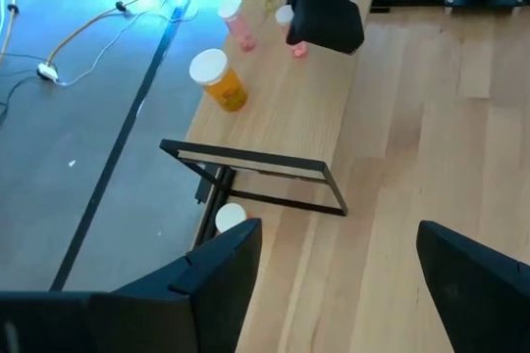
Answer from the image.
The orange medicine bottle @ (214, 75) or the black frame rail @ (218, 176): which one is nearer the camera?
The orange medicine bottle is the nearer one.

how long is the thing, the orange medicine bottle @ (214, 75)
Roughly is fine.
It's 3 inches long.

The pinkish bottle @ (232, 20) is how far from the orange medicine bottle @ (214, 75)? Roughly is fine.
approx 4 inches

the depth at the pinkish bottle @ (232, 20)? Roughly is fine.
Depth: 15 inches.

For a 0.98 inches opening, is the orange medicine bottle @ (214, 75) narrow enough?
Nope.

